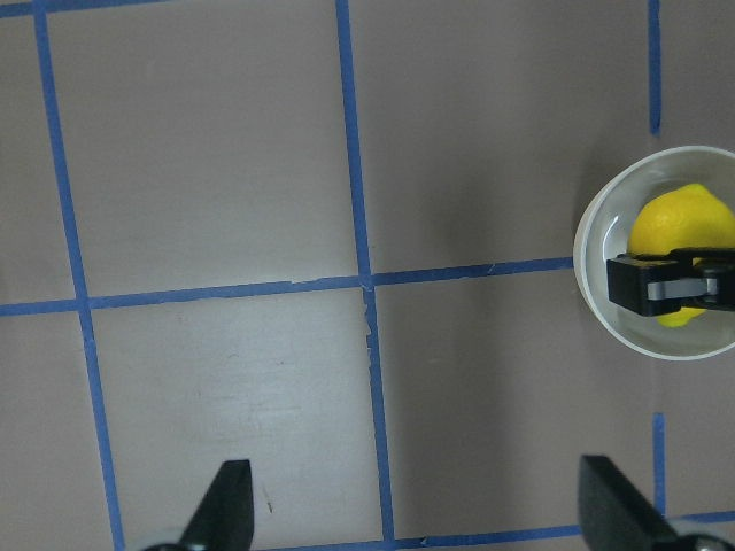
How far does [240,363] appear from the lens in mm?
454

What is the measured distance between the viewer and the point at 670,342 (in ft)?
1.292

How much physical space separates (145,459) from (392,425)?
0.716 feet

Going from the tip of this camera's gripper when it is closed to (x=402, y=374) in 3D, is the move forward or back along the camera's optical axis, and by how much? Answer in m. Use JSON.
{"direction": "forward", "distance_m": 0.295}

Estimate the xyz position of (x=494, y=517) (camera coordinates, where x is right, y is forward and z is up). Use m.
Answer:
(0.110, 0.471, -0.212)

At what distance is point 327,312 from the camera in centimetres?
44.8

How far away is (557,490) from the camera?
46.8cm

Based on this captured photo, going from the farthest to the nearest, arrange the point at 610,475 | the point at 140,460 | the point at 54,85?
the point at 140,460
the point at 54,85
the point at 610,475

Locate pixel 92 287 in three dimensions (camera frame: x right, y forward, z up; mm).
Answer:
(-233, 447, -8)

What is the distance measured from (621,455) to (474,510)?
0.449 feet

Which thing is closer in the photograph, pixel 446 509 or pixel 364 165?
pixel 364 165

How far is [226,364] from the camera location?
17.89 inches

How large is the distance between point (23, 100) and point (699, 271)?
1.685ft

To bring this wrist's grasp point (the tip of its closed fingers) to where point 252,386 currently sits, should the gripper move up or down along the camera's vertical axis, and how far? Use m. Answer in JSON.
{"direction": "down", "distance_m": 0.036}

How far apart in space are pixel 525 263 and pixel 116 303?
0.344m

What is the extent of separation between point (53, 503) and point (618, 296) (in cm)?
50.0

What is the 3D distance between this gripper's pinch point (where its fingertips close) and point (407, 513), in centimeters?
34.6

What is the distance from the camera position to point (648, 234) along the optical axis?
385mm

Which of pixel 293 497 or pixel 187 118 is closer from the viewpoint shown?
pixel 187 118

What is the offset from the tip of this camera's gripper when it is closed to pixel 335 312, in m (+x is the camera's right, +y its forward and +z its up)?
(-0.042, 0.288, 0.028)

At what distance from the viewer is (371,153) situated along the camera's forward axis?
432 mm

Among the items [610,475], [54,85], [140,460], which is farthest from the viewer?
[140,460]

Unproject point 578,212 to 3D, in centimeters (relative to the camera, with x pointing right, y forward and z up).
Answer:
(17.0, 43.7, 5.3)

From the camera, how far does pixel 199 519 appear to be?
0.379 feet

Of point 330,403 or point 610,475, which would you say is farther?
point 330,403

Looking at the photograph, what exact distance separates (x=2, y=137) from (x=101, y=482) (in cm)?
30.4

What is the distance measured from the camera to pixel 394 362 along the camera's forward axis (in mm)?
453
